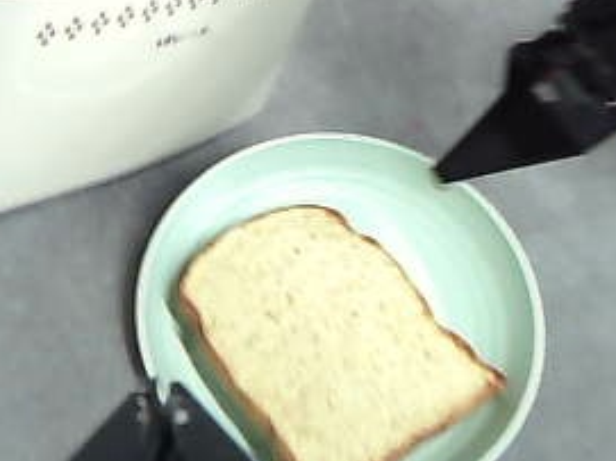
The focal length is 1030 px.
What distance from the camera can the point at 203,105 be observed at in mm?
554

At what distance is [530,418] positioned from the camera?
0.578m

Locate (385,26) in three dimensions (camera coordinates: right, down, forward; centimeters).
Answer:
(5.4, -14.7, 75.0)

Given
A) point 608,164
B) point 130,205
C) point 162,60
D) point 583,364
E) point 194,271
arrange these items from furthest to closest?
point 608,164 → point 583,364 → point 130,205 → point 194,271 → point 162,60

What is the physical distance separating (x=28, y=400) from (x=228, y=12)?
209 millimetres

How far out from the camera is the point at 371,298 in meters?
0.554

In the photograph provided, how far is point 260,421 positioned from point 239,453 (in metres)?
0.387

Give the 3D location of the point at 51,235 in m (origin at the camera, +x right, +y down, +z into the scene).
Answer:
(-0.137, 0.003, 0.539)

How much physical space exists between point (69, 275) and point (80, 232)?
2.9cm

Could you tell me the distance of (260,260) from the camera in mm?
546

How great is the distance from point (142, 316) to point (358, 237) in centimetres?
13.5

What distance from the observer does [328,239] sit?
0.569 metres

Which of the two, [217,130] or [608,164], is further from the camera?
[608,164]

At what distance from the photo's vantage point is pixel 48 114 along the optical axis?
0.468 meters

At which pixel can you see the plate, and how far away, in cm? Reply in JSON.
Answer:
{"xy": [485, 262], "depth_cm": 58.8}

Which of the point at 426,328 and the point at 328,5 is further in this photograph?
the point at 328,5

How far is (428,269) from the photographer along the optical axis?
0.589m

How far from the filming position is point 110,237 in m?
0.551
